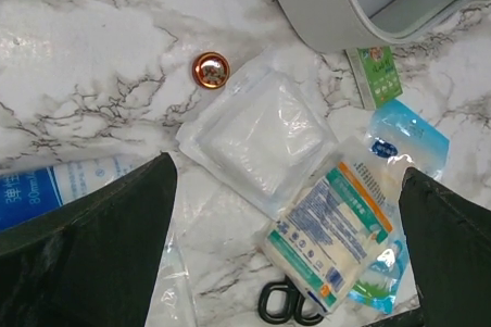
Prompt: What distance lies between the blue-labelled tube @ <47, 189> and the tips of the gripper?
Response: 15.5 centimetres

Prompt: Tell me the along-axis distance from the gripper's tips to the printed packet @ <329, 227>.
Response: 7.7 centimetres

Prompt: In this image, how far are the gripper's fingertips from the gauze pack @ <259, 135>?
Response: 15.4 centimetres

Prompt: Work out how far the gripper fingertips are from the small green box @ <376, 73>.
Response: 23.0 centimetres

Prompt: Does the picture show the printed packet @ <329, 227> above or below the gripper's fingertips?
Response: below

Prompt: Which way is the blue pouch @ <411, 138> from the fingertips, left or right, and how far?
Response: 11.0 centimetres to the right

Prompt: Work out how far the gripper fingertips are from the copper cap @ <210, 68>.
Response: 16.6 centimetres

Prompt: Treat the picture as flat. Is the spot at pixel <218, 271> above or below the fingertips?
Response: below

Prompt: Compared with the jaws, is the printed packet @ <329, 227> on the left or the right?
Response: right

